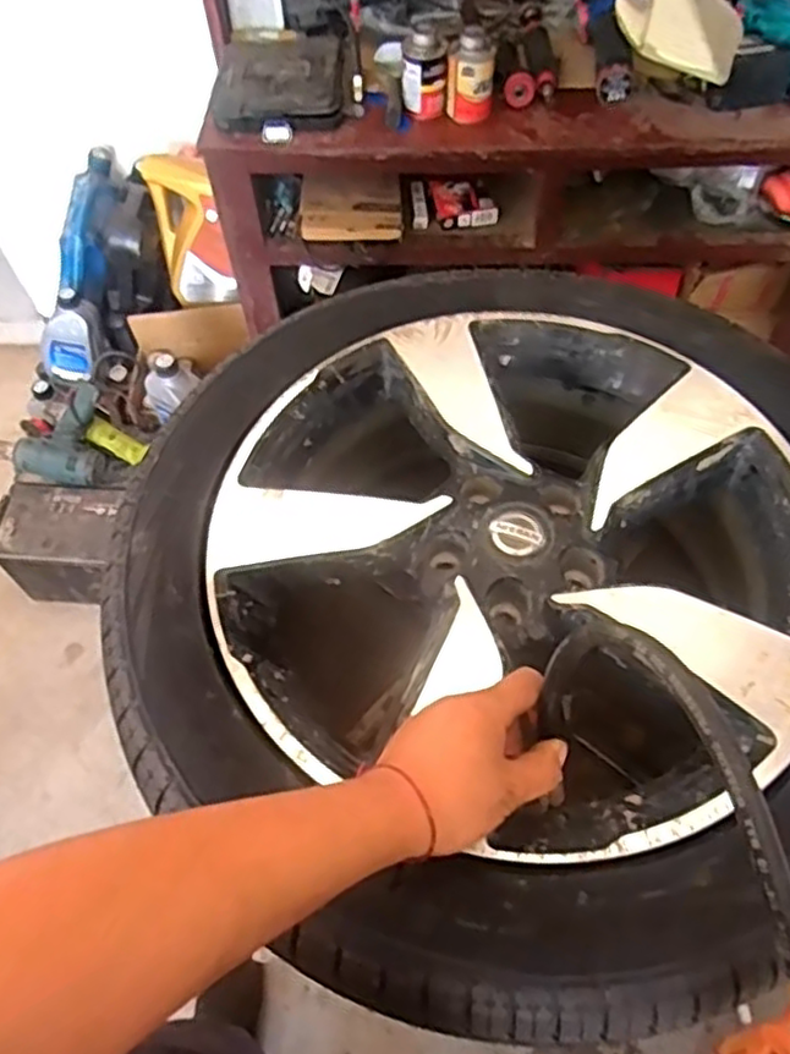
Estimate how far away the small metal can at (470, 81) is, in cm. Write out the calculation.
Opposite edges: (473, 25), (468, 125)
Actual span ~ 14.3 cm
Span in the image = sqrt((473 - 468)**2 + (125 - 25)**2) = 100 px
Focal length ~ 780 px
Distance from the camera = focal length * actual span / span in the image = 780 * 14.3 / 100 = 111.5 cm
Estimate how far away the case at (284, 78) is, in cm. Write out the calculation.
Opposite edges: (210, 99), (345, 99)
Actual span ~ 20.5 cm
Span in the image = 345 - 210 = 135 px
Distance from the camera = focal length * actual span / span in the image = 780 * 20.5 / 135 = 118.4 cm
